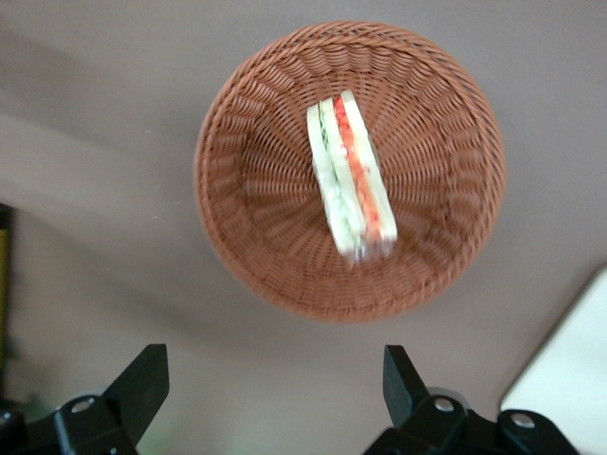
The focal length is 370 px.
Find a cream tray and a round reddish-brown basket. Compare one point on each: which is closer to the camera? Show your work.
Cream tray: at (569, 380), depth ≈ 47.0 cm
Round reddish-brown basket: at (248, 238), depth ≈ 41.0 cm
Depths: 41.0 < 47.0
Closer to the camera: round reddish-brown basket
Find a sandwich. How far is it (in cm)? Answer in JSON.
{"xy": [350, 181], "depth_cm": 30.6}
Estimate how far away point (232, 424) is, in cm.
54.8
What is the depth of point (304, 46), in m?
0.315
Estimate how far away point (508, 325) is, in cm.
45.1
